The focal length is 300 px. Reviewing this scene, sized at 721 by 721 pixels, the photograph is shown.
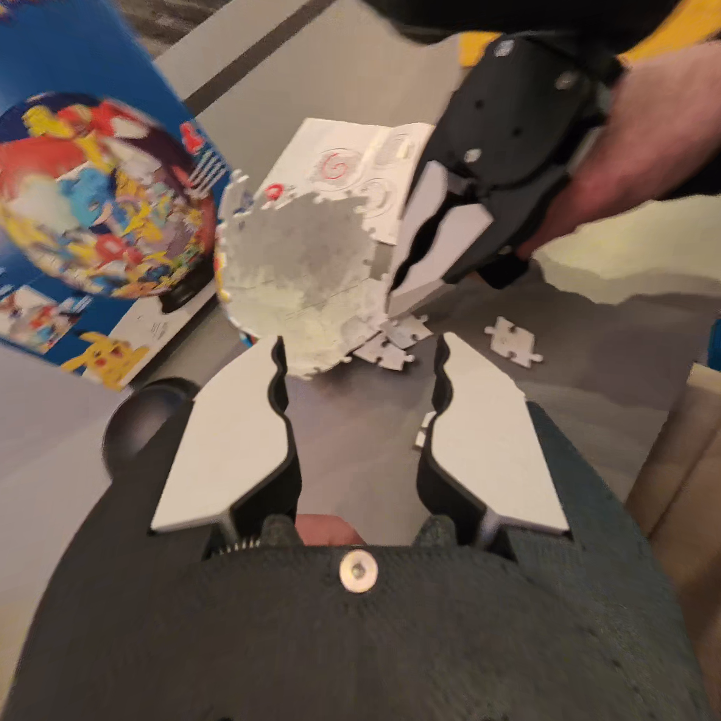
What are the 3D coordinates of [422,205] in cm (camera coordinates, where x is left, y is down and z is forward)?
(-3.8, -9.5, 18.7)

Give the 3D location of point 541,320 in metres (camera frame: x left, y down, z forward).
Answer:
(-0.136, -0.031, 0.228)

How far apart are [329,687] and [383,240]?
28.2 cm

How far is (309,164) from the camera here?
1.081 ft

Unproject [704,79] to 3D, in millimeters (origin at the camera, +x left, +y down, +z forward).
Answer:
(-144, -117, 127)

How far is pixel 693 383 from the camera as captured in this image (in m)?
0.218

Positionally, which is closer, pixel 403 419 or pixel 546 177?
pixel 546 177

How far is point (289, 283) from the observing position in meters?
0.217

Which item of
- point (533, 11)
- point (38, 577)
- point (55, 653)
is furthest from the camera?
point (38, 577)

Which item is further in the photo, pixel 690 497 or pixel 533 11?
pixel 690 497

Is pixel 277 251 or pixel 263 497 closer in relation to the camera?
pixel 263 497

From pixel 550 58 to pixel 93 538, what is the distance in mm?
213

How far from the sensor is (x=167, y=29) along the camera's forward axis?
6.878ft

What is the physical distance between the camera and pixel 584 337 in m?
0.219

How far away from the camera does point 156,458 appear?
0.236 ft

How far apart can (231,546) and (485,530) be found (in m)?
0.053

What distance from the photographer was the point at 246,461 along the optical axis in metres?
0.071

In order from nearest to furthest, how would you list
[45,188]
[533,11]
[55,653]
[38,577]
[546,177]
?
[55,653] → [533,11] → [546,177] → [45,188] → [38,577]

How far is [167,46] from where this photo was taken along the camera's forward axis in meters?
2.009

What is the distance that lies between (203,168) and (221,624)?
0.891 feet

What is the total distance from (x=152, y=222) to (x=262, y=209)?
9.0 cm

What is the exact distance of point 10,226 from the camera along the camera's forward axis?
17.0cm

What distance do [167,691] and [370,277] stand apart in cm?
25.4
